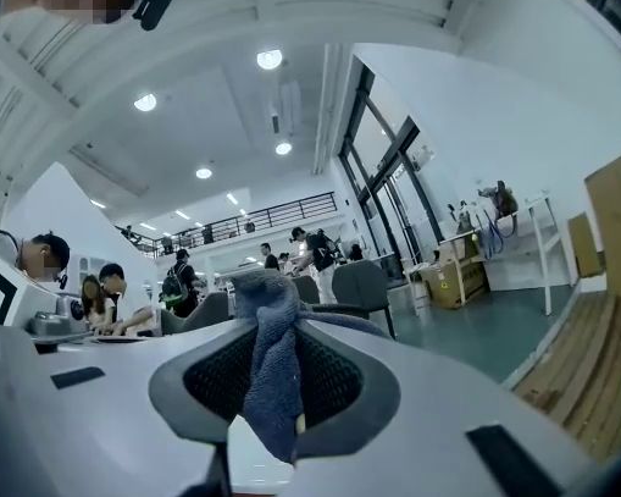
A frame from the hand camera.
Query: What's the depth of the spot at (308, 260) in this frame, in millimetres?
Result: 2672
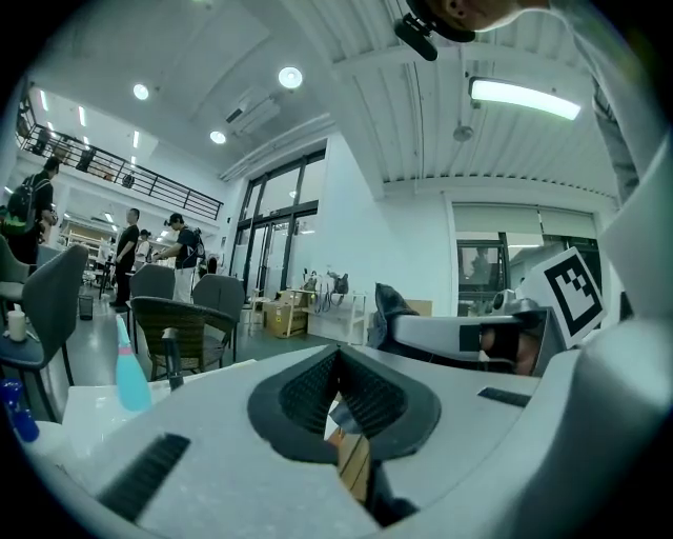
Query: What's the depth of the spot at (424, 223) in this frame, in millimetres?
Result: 2266
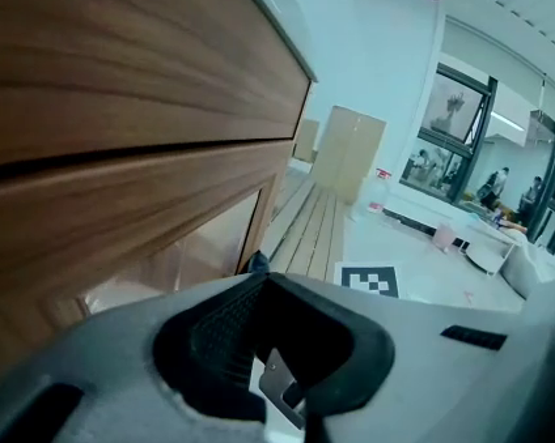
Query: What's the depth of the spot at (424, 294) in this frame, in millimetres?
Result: 1167
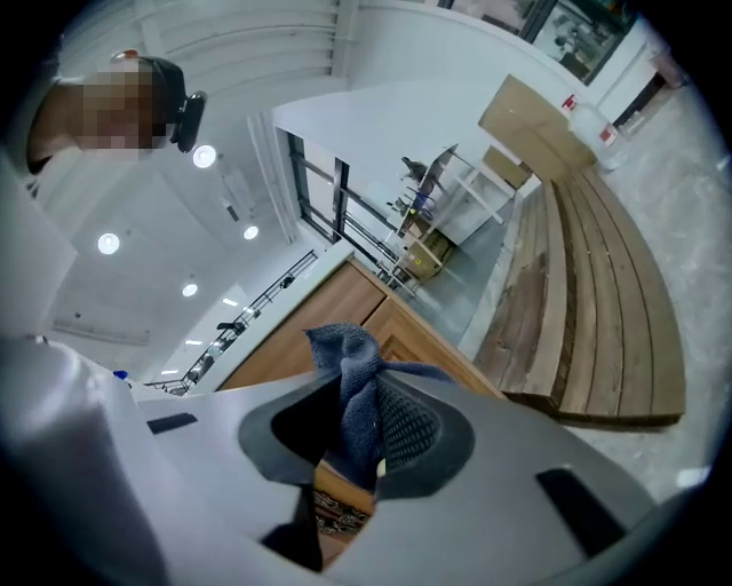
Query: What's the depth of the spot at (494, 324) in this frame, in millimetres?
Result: 652
